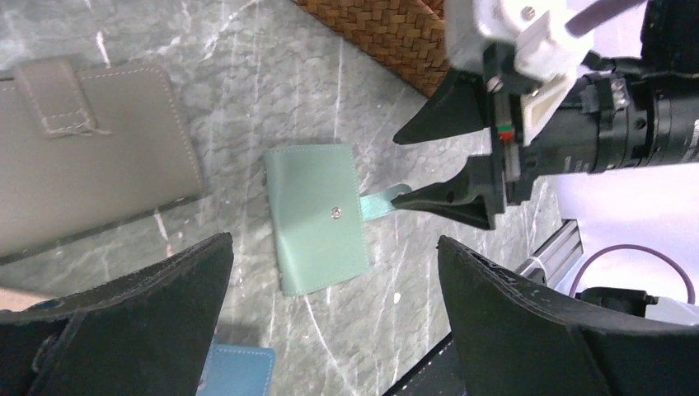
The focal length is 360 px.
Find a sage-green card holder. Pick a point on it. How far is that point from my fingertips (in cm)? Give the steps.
Where the fingertips would meet: at (333, 242), depth ≈ 14.9 cm
Sage-green card holder: at (321, 212), depth ≈ 26.4 cm
Forward = object depth - fingertip depth = 26.4 - 14.9 = 11.5 cm
Right of the fingertips ≈ -1.4 cm
Down from the fingertips ≈ -0.8 cm
Distance = √(forward² + right² + down²) = √(11.5² + (-1.4)² + (-0.8)²) = 11.6 cm
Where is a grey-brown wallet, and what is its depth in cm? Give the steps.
Position in the image: (98, 157)
Opposite edges: (51, 58), (104, 225)
Size in pixels = √((104 - 51)² + (225 - 58)²) = 175 px
True size ≈ 8.3 cm
Distance = focal length · true size / size in pixels = 360 · 8.3 / 175 = 17.1 cm
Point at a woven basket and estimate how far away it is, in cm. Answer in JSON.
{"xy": [394, 28], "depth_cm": 29.0}
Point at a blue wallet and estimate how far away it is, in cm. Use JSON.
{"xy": [239, 366], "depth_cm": 21.3}
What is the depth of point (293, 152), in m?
0.258
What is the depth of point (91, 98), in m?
0.173
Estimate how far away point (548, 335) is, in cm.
6.7
